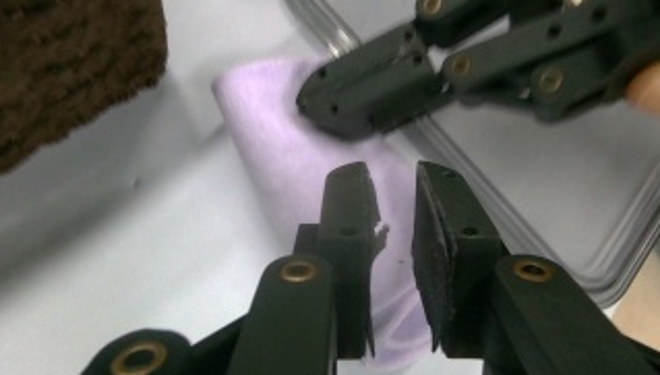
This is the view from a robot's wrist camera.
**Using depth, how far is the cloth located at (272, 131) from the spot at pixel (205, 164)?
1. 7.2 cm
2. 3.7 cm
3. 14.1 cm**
2.

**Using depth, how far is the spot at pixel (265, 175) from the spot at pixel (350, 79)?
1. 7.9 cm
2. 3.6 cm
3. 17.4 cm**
2.

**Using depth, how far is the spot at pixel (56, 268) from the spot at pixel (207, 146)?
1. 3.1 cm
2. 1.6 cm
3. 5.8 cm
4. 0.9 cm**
3.

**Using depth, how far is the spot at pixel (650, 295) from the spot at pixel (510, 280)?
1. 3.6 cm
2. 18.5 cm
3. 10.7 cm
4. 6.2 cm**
2.

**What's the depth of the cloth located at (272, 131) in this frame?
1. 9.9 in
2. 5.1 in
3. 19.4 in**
2.

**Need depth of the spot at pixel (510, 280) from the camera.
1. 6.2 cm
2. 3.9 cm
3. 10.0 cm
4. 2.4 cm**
1.

